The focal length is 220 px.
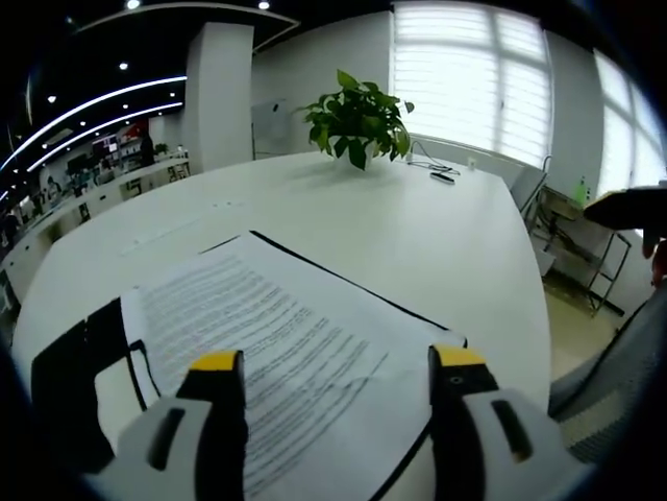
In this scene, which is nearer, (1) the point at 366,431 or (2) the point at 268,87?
(1) the point at 366,431

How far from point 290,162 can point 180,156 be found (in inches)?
178.79

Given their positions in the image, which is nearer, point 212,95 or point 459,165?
point 459,165

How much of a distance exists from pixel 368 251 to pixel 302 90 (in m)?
3.129

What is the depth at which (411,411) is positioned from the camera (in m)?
0.102

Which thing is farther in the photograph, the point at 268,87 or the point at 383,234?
the point at 268,87

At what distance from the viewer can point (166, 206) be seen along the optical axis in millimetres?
461

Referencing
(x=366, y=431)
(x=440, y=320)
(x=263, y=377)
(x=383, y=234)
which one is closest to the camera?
(x=366, y=431)

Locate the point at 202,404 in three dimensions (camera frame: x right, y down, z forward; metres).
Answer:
(-0.047, 0.055, 0.053)

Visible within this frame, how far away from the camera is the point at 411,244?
30.5cm

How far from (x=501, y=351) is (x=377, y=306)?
0.131 metres

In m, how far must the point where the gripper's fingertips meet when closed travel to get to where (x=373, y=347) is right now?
0.043

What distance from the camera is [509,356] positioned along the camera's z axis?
13.6cm

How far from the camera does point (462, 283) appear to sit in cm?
22.9

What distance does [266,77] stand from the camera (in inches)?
105.59

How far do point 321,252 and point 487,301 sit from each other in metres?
0.214

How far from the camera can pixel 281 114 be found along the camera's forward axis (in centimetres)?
266.5

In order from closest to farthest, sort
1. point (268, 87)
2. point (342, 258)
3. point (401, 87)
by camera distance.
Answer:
point (342, 258) → point (401, 87) → point (268, 87)

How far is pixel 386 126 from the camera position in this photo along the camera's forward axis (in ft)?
1.941

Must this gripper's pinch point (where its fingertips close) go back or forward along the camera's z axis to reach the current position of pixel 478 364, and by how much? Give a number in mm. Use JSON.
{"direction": "back", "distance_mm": 45}

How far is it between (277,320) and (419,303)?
0.136 meters

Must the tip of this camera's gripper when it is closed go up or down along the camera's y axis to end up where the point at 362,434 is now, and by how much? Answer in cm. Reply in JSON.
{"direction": "down", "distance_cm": 4.7}

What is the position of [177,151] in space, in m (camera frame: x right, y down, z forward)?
(-3.669, -2.283, 3.747)

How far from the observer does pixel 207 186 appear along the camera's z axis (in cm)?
60.4

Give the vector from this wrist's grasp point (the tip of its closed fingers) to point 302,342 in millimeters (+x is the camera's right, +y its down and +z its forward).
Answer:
(-28, 10, 37)

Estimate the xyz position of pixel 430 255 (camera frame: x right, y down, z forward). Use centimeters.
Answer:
(13.1, 0.7, 28.2)

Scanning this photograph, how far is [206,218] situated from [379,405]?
415 millimetres
